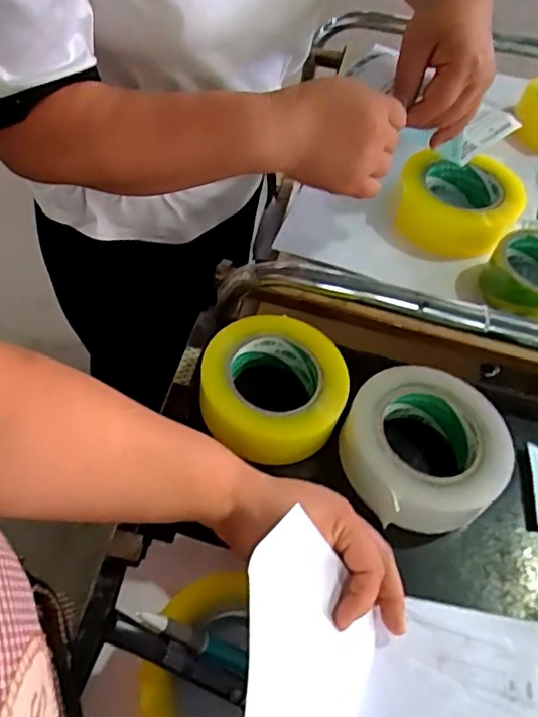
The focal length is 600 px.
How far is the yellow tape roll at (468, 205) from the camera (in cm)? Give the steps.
Opposite edges: (393, 205), (526, 205)
Physical size ~ 14.2 cm
Size in the image = 526 - 393 = 133 px
Depth = focal length * physical size / size in the image = 600 * 14.2 / 133 = 64.1 cm
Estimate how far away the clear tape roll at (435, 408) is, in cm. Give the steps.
Opposite edges: (338, 450), (514, 450)
Physical size ~ 14.4 cm
Size in the image = 514 - 338 = 176 px
Depth = focal length * physical size / size in the image = 600 * 14.4 / 176 = 49.1 cm
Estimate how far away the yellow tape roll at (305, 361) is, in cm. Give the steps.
Opposite edges: (274, 314), (274, 466)
Physical size ~ 13.2 cm
Size in the image = 466 - 314 = 152 px
Depth = focal length * physical size / size in the image = 600 * 13.2 / 152 = 52.1 cm
